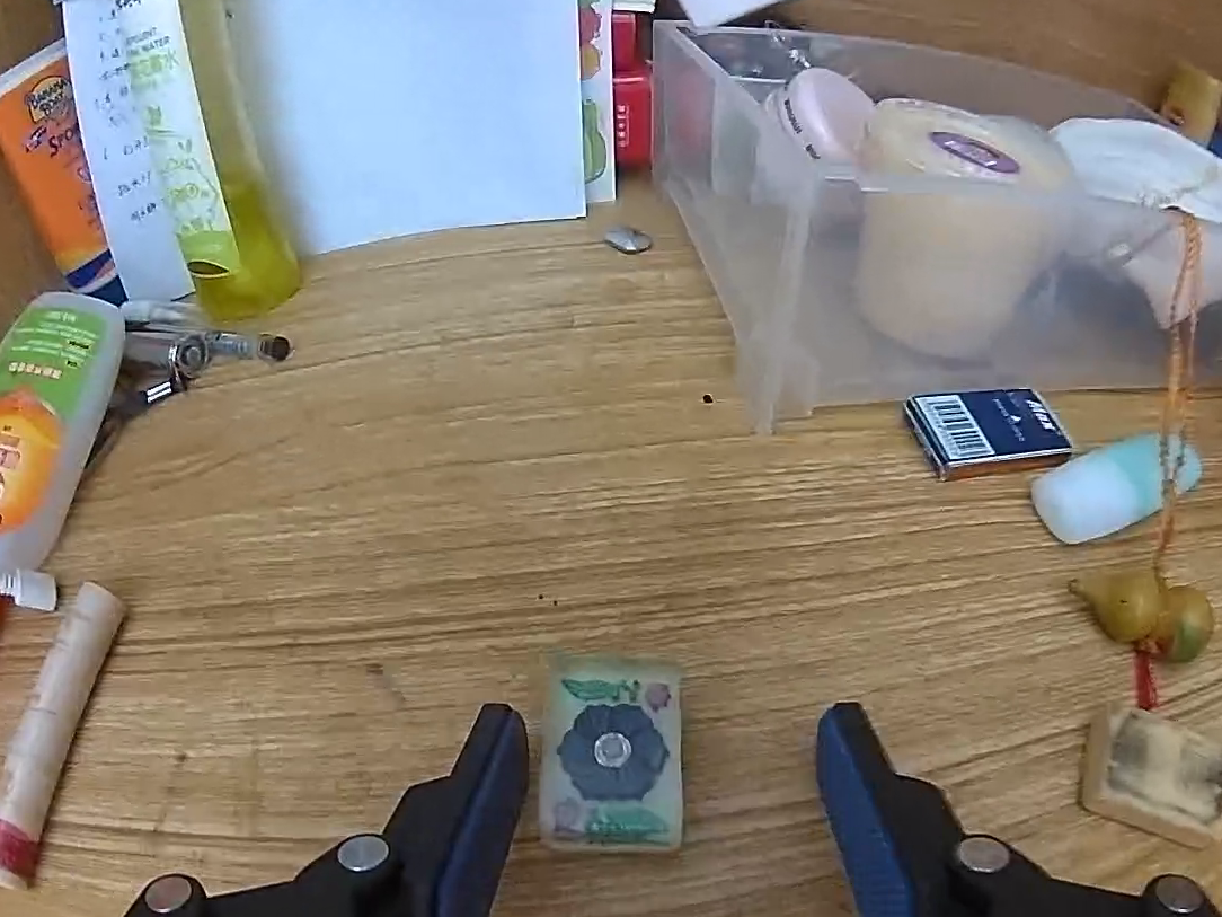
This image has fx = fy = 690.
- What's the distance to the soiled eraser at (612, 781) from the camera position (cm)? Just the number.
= 11.7
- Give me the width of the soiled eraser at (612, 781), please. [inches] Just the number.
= 1.0
